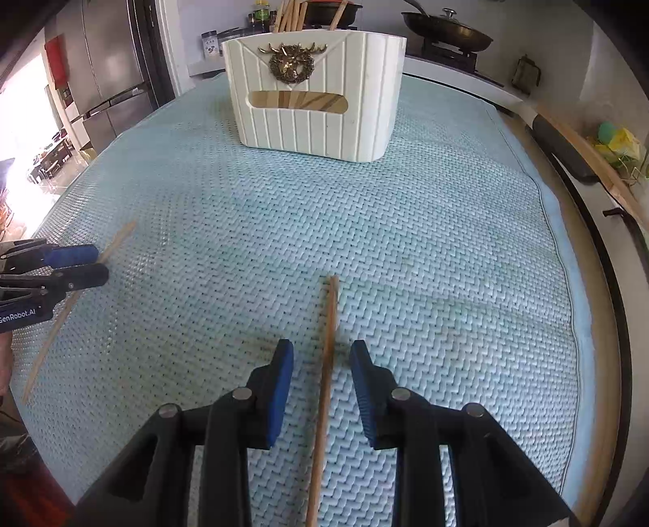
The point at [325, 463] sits 4 inches from the camera.
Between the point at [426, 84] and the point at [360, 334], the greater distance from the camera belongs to the point at [426, 84].
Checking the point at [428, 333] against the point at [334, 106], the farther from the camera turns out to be the point at [334, 106].
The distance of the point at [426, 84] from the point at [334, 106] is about 18 inches.
